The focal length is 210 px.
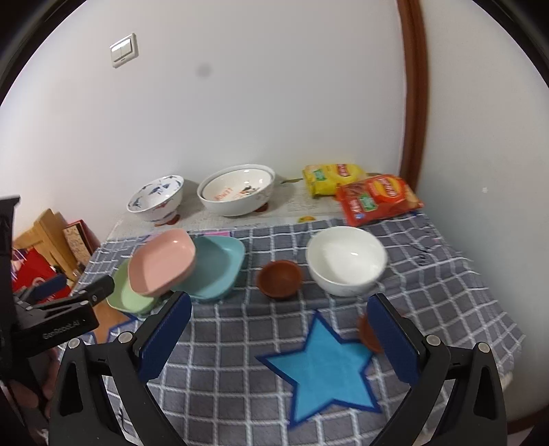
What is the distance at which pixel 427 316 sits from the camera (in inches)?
9.97

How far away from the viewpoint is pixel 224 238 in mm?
408

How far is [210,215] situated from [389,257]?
42.5cm

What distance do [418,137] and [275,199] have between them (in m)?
0.487

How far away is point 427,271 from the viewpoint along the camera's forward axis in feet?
0.989

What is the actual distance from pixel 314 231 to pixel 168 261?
0.971ft

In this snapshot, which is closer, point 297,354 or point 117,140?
point 297,354

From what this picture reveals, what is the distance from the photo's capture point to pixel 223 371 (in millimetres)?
238

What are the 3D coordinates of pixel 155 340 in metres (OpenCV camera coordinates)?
(-0.051, 0.045, 0.069)

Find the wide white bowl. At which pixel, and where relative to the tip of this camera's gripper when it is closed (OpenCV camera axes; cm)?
(236,191), offset (-11.6, -15.2, 43.9)

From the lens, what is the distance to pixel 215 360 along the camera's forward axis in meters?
0.252

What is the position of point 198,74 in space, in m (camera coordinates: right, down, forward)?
(-0.205, -0.407, 0.399)

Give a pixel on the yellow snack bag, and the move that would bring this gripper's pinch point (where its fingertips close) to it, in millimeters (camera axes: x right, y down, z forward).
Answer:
[330, 176], offset (131, -182, 382)

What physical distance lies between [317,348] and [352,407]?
99 millimetres

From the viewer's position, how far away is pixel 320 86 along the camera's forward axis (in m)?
0.452

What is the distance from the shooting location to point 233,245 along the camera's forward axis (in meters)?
0.399

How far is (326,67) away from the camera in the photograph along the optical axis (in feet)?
1.366

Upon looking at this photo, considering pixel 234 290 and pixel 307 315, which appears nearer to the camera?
pixel 307 315

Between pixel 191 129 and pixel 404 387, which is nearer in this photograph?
pixel 404 387

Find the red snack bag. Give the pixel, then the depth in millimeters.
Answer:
(377,199), 412 millimeters
